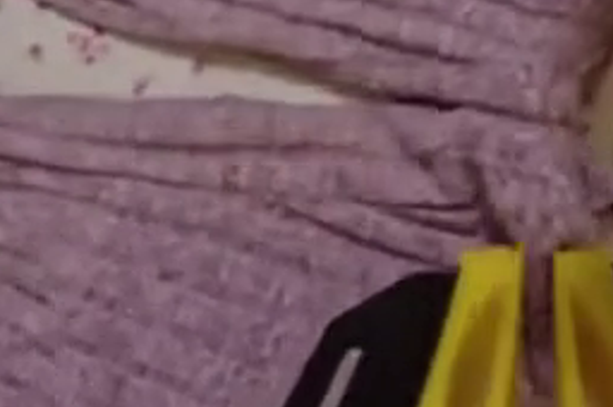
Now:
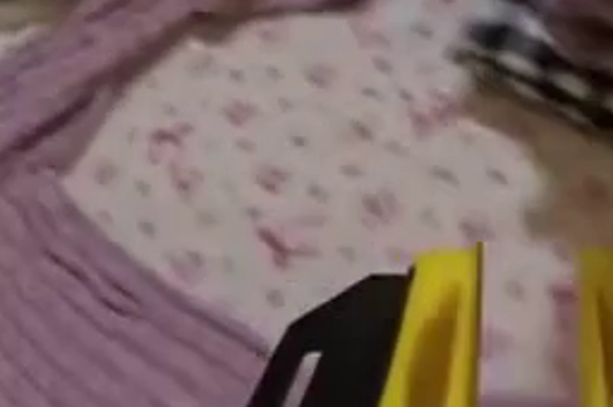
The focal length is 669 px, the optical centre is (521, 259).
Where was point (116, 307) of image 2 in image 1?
[3, 104]
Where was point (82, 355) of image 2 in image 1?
out of view
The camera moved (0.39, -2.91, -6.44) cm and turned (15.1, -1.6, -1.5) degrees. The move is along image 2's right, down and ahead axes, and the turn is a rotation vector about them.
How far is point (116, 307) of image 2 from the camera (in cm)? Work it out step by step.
Match in image 1: (3, 104)
Lens distortion: too large to triangulate
Depth by eye ≈ 28.1 cm
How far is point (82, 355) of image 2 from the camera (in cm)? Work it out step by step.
Match in image 1: out of view, so can't triangulate
Depth by eye ≈ 27.2 cm
